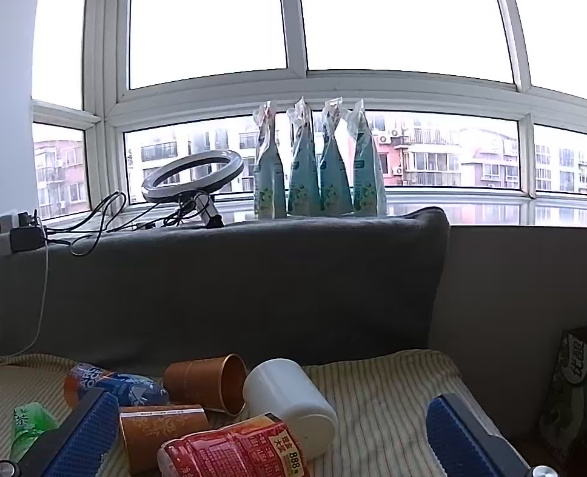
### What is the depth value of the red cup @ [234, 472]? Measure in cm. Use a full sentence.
In this image, the depth of the red cup @ [234, 472] is roughly 21.2 cm.

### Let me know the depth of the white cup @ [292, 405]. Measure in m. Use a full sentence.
The z-distance from the camera to the white cup @ [292, 405] is 0.298 m.

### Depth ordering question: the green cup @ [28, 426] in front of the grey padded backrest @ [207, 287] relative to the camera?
yes

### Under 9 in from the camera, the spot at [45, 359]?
no

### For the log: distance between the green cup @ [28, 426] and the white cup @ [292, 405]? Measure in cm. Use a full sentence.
distance from the green cup @ [28, 426] to the white cup @ [292, 405] is roughly 26.2 cm

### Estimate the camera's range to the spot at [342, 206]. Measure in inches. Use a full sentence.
The distance from the camera to the spot at [342, 206] is 27.6 in.

